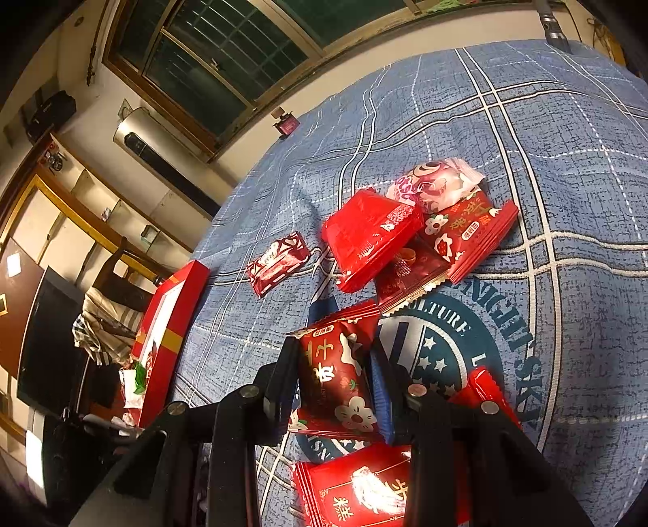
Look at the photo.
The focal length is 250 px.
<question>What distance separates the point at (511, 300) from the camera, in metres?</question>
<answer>Approx. 0.099 metres</answer>
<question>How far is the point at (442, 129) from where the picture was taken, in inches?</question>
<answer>Approx. 7.0 inches</answer>
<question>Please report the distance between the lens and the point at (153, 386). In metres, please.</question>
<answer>Approx. 0.241 metres</answer>
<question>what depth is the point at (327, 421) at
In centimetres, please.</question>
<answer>Approx. 9.2 centimetres</answer>
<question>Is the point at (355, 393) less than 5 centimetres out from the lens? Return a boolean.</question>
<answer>False</answer>
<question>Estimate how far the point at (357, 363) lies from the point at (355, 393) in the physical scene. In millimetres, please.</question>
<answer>Approx. 13 millimetres</answer>
